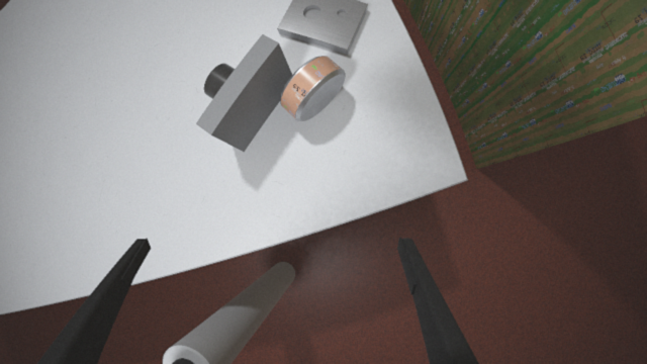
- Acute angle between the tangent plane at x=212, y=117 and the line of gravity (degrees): 90
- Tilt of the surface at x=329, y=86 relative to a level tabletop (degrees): 89
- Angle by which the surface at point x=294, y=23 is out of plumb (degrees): 90
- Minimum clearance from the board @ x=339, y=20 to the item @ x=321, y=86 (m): 0.04
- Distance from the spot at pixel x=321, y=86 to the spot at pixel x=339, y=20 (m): 0.14
